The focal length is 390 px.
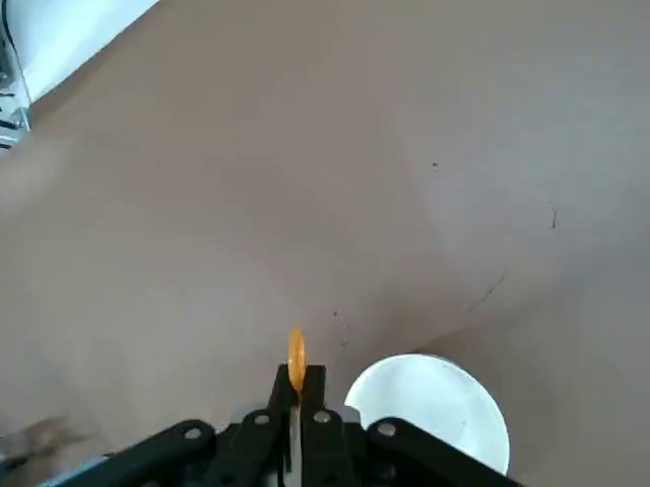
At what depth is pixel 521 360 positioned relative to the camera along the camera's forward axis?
0.303 meters

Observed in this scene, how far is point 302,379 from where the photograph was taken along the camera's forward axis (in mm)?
137

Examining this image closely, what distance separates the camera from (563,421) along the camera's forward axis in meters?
0.293

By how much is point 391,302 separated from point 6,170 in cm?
53.6

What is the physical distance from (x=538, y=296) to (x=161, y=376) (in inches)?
14.94

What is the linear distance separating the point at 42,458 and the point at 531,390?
572 millimetres

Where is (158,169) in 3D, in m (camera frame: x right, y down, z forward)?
(-0.183, -0.082, 0.429)

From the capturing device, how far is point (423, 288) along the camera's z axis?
329 millimetres

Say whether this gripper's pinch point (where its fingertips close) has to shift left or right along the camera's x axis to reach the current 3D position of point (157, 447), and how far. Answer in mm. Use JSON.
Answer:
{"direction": "left", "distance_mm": 33}

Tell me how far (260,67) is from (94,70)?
22.8 cm

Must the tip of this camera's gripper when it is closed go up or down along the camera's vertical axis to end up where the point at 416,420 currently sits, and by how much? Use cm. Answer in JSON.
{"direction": "down", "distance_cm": 8.9}

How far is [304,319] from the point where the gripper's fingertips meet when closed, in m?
0.213

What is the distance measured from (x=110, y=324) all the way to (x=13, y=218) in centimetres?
21.4

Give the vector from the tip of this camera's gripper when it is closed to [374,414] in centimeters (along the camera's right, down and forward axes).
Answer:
(4.8, 8.5, 16.7)

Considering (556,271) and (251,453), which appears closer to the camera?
(251,453)

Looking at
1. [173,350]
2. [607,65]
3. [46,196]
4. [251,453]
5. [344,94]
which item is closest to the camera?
[251,453]

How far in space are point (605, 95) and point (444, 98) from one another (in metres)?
0.113

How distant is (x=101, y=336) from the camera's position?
18.07 inches

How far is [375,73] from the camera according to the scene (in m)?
0.344

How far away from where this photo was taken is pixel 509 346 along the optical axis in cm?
30.6

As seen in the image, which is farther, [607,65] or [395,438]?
[607,65]

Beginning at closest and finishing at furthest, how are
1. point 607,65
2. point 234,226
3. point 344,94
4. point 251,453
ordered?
point 251,453 < point 607,65 < point 344,94 < point 234,226

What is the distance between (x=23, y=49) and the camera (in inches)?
20.13

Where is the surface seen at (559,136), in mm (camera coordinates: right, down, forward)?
(175, -82, 294)

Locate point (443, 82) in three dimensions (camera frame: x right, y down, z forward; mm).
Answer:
(97, -134, 323)

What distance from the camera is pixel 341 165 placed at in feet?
1.163

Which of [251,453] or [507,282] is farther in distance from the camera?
[507,282]
